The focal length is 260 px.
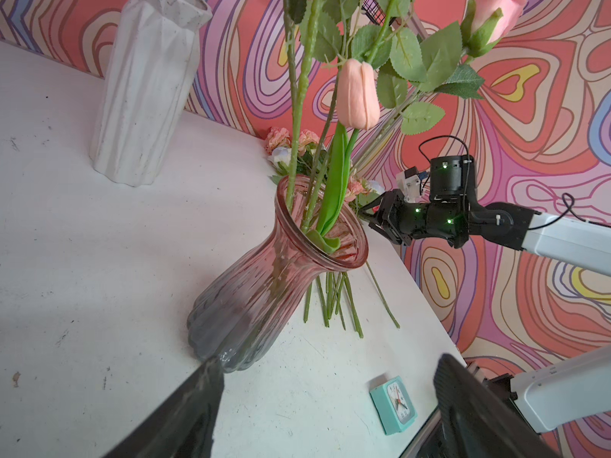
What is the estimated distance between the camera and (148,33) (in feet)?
0.904

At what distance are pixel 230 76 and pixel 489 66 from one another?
72.0 cm

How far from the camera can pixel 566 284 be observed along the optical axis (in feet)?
1.792

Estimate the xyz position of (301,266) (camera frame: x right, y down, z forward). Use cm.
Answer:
(-0.2, 2.9, 21.2)

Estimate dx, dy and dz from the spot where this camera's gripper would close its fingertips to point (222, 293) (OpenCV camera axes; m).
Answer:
(-0.091, 0.012, 0.176)

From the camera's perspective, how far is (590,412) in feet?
1.021

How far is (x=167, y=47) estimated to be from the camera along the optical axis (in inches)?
11.19

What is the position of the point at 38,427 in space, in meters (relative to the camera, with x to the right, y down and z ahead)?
(-0.201, 0.141, 0.219)

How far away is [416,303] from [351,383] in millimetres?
365

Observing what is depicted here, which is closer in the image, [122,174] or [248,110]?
[122,174]

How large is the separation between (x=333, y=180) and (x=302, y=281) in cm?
9.0

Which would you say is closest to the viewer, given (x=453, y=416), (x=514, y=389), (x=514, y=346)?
(x=453, y=416)

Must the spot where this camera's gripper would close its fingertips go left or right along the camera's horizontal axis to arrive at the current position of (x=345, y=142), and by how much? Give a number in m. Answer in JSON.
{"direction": "right", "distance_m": 0.027}

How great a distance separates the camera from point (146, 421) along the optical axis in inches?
2.72

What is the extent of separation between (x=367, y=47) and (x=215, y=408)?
0.823 ft

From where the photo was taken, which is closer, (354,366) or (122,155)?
(122,155)

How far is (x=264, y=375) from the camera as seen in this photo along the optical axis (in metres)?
0.336

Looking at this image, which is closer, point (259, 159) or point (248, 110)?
point (259, 159)

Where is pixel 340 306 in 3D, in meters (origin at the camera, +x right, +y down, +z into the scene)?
(0.070, 0.139, 0.490)

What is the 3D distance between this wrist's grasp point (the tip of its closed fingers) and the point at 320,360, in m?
0.333

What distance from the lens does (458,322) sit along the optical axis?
0.714 m

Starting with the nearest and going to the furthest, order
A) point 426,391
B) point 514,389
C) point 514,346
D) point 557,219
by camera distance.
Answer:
point 557,219 → point 514,389 → point 426,391 → point 514,346

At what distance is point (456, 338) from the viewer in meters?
0.717

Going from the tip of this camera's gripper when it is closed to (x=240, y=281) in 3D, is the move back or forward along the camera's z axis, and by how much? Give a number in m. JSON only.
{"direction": "forward", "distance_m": 0.161}

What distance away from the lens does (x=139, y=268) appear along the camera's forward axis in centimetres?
33.1

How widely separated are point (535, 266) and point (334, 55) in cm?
70.4

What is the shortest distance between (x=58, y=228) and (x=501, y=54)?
101.1cm
